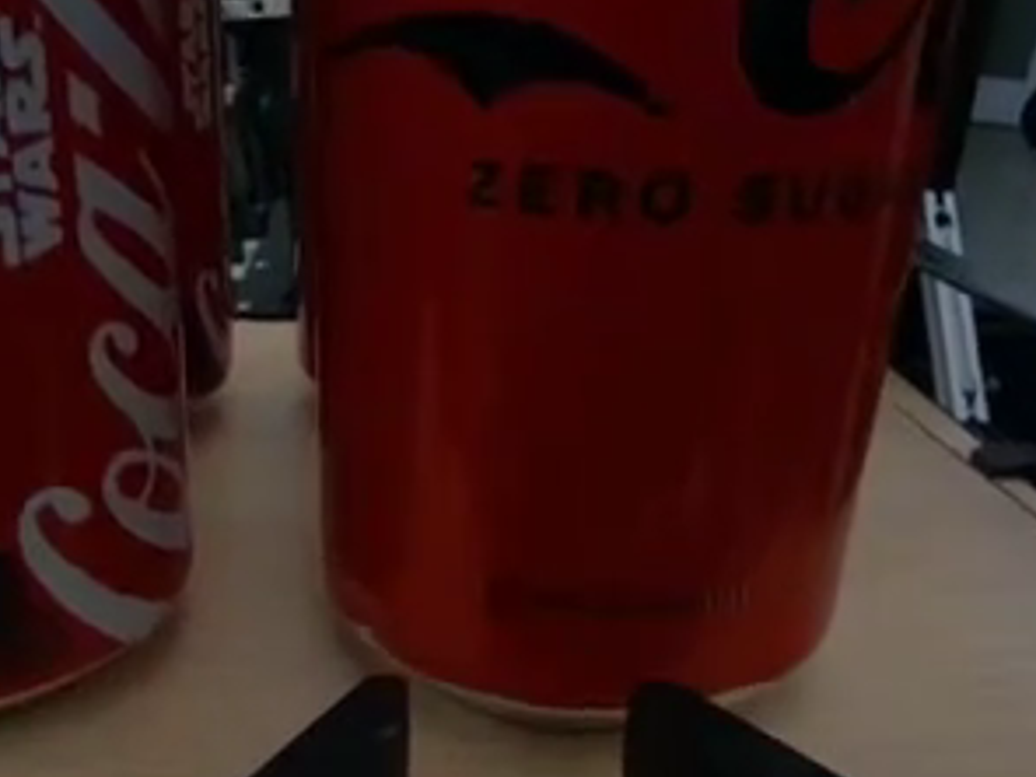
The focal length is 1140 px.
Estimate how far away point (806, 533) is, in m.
0.124
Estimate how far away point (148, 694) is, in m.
0.140
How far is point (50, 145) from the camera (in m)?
0.107
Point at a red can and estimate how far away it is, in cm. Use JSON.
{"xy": [631, 78], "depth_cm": 9.7}
